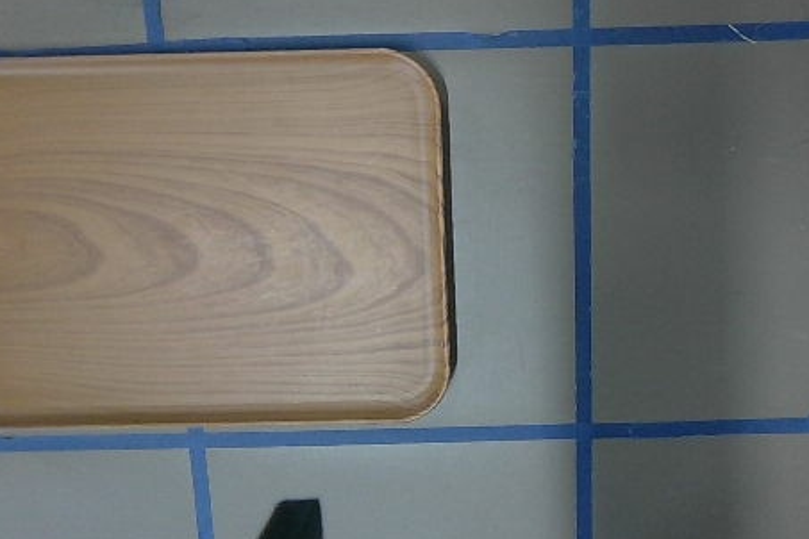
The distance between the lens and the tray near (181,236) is 0.492 meters.
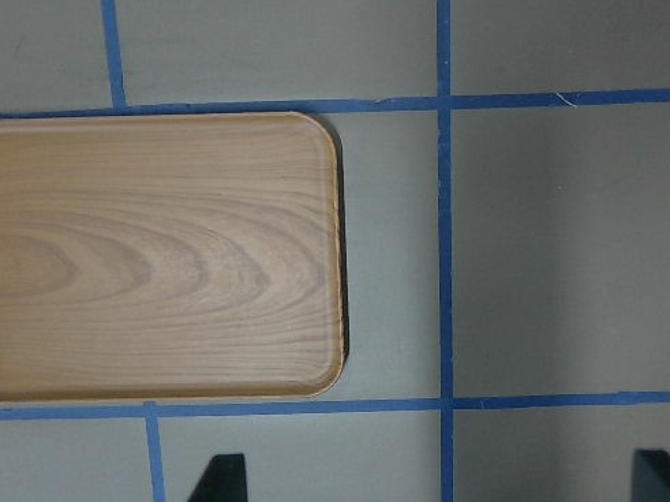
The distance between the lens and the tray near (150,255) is 0.492 meters.
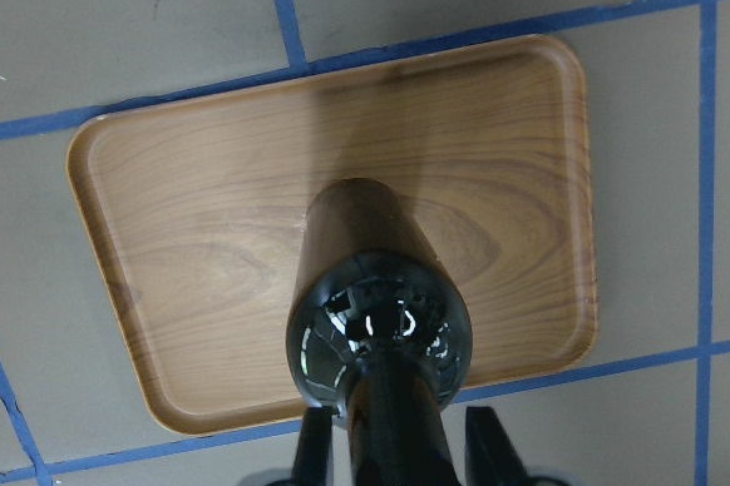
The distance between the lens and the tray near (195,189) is 0.358 meters.
